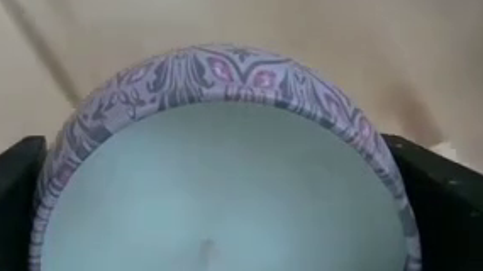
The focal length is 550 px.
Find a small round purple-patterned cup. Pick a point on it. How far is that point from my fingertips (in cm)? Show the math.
Where the fingertips would meet: pixel (222, 163), depth ≈ 10.9 cm
Small round purple-patterned cup: pixel (222, 229), depth ≈ 8.6 cm
Ahead = object depth - fingertip depth = 8.6 - 10.9 = -2.3 cm
Right of the fingertips ≈ -0.2 cm
Down from the fingertips ≈ 0.6 cm
Straight-line distance = sqrt(ahead^2 + right^2 + down^2) = sqrt((-2.3)^2 + (-0.2)^2 + 0.6^2) = 2.4 cm
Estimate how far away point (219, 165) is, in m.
0.083
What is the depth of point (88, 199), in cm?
8.3
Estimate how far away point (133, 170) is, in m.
0.083
